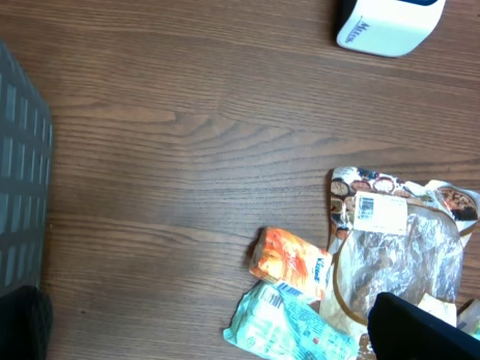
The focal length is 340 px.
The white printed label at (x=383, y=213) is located 30.4 centimetres from the end effector's fingertips.
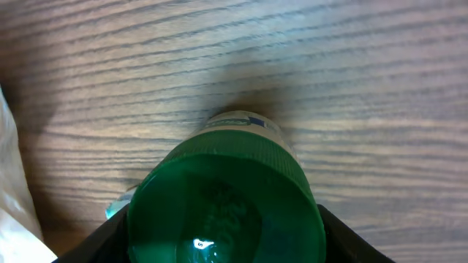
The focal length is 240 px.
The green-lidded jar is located 2.7 centimetres from the end effector's fingertips.
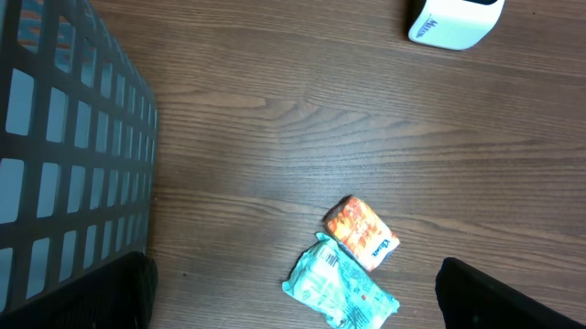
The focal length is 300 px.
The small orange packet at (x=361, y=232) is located 25.8 centimetres from the end effector's fingertips.
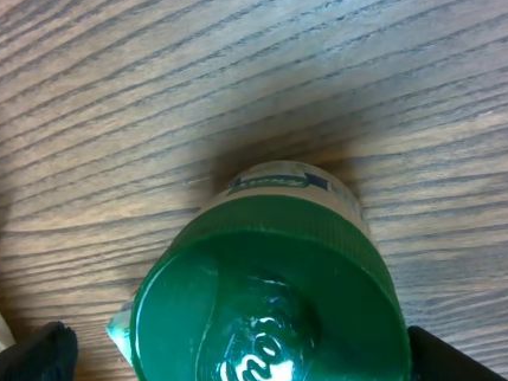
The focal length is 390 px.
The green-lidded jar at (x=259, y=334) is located 1.0 centimetres from the end effector's fingertips.
